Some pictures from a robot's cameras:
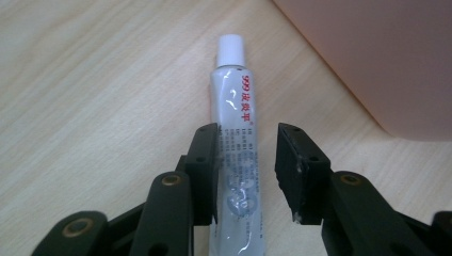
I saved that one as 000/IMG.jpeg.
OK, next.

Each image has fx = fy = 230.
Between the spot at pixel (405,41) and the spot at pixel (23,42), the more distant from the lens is the spot at pixel (23,42).
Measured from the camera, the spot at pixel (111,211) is 4.6 in away.
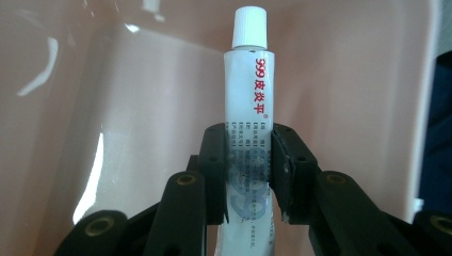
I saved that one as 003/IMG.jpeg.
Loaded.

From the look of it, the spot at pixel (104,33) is 6.5 in from the camera.
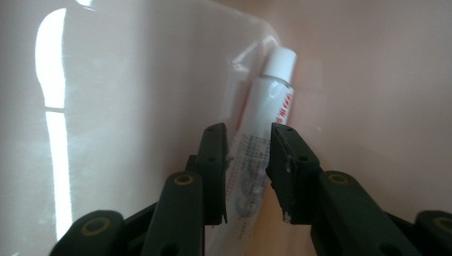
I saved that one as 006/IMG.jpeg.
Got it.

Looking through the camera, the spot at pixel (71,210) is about 4.1 in away.
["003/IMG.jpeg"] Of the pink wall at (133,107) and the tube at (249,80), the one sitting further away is the pink wall.
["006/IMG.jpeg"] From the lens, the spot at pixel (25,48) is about 3.6 in away.
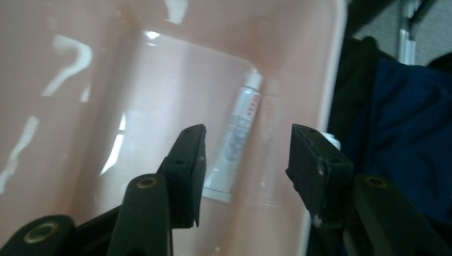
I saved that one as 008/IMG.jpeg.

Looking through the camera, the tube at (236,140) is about 8.7 in away.
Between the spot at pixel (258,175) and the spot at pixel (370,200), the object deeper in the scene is the spot at pixel (258,175).
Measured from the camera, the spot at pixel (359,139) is 12.0 in away.
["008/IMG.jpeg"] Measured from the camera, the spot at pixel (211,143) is 9.1 in away.
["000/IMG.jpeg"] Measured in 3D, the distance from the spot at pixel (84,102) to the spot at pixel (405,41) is 5.8 in.
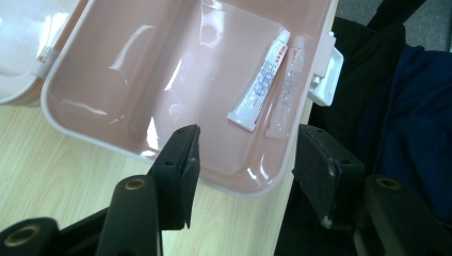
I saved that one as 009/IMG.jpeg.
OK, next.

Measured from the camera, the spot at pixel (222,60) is 11.2 in away.
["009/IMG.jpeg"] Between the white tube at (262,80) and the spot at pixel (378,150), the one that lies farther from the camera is the spot at pixel (378,150).
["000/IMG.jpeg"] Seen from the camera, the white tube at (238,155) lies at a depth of 4.4 in.
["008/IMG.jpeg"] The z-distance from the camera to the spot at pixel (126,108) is 8.5 in.
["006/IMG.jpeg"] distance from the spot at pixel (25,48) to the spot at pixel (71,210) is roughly 2.8 in
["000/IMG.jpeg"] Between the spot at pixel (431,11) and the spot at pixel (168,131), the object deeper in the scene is the spot at pixel (168,131).
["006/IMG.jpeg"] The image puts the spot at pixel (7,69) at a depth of 3.6 in.
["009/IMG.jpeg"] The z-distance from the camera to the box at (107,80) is 8.0 in.
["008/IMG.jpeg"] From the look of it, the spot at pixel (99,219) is 2.5 in from the camera.
